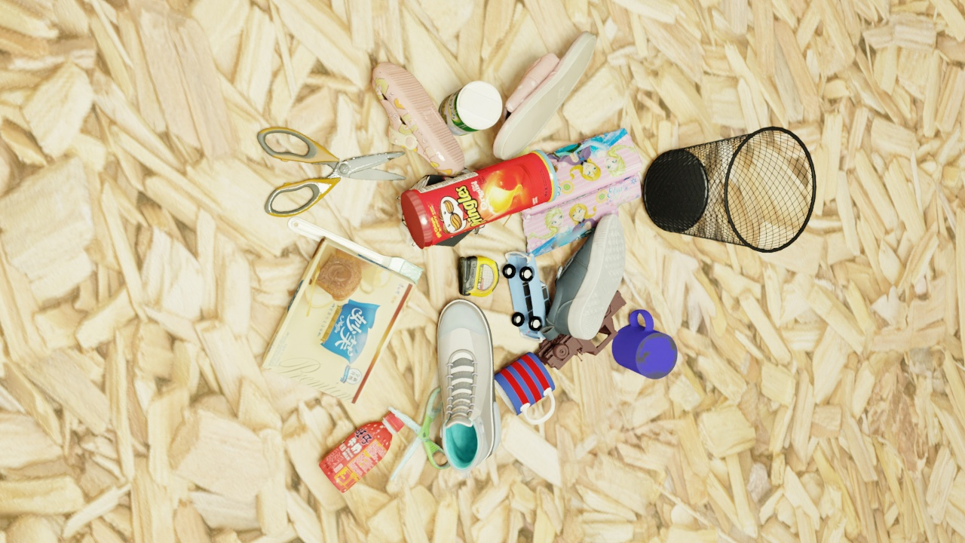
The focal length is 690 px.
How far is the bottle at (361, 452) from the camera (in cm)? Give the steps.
Edges: (328, 479), (400, 419)
Real size parallel to the image plane ≈ 14.4 cm
Size in pixels = sqrt((400 - 328)^2 + (479 - 419)^2) = 94 px
Depth = focal length * real size / size in pixels = 690 * 14.4 / 94 = 105.7 cm
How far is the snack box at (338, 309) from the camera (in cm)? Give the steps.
Edges: (370, 261), (309, 386)
Real size parallel to the image plane ≈ 20.7 cm
Size in pixels = sqrt((370 - 309)^2 + (386 - 261)^2) = 139 px
Depth = focal length * real size / size in pixels = 690 * 20.7 / 139 = 102.8 cm
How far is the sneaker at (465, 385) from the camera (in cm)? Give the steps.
Edges: (460, 299), (471, 470)
Real size parallel to the image plane ≈ 25.5 cm
Size in pixels = sqrt((471 - 460)^2 + (470 - 299)^2) = 171 px
Depth = focal length * real size / size in pixels = 690 * 25.5 / 171 = 102.9 cm
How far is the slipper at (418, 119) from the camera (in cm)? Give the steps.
Edges: (378, 63), (446, 175)
Real size parallel to the image plane ≈ 19.4 cm
Size in pixels = sqrt((446 - 378)^2 + (175 - 63)^2) = 131 px
Depth = focal length * real size / size in pixels = 690 * 19.4 / 131 = 102.2 cm
